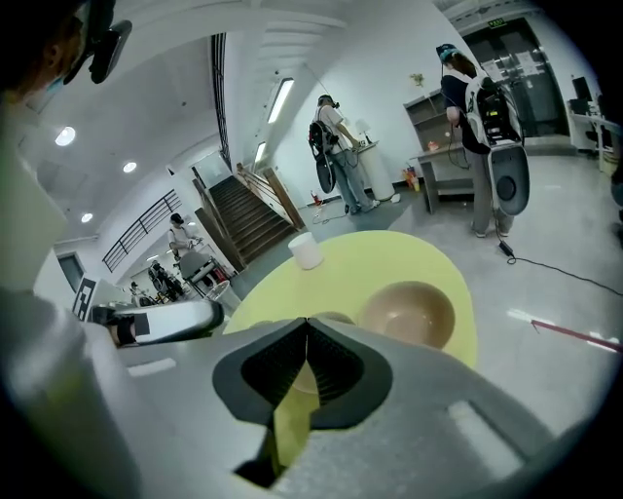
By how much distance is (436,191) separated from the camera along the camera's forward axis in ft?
4.747

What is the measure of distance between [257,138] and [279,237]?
3.061 metres

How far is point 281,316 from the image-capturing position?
335 mm

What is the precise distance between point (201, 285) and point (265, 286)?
96.76 inches

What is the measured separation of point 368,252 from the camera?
37.9cm

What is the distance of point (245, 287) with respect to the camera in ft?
5.913

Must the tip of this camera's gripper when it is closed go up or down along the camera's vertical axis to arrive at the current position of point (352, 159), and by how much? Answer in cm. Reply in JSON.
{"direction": "up", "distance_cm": 112.8}

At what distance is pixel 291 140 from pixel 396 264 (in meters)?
4.149

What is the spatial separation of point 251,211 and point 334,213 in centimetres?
223.8

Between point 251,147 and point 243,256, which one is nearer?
point 243,256

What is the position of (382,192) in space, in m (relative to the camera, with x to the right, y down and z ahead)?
(0.989, -0.717, 1.796)

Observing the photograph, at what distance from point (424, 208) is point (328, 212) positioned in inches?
65.79

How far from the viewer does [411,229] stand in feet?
4.603

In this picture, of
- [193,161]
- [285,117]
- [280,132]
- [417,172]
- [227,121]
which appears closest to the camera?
[417,172]

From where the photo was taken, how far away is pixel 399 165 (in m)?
1.707

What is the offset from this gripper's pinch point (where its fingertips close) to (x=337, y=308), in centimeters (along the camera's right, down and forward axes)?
(6.4, 7.1, 17.0)

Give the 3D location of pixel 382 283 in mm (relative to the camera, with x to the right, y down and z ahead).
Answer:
(147, 74, 271)

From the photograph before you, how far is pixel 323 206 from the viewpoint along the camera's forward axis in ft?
11.676

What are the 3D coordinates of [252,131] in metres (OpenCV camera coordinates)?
(-1.376, -2.832, 2.967)

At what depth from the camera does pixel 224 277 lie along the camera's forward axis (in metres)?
2.357

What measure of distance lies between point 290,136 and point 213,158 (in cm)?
458.2

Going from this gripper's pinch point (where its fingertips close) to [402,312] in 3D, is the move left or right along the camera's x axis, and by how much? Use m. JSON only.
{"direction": "right", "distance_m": 0.147}

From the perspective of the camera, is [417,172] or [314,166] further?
[314,166]

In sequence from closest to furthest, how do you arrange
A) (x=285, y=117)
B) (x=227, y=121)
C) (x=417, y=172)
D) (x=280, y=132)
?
(x=417, y=172)
(x=227, y=121)
(x=285, y=117)
(x=280, y=132)

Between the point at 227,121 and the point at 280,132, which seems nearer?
the point at 227,121

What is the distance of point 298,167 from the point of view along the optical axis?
12.740ft

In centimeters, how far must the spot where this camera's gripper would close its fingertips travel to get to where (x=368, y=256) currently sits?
30.5
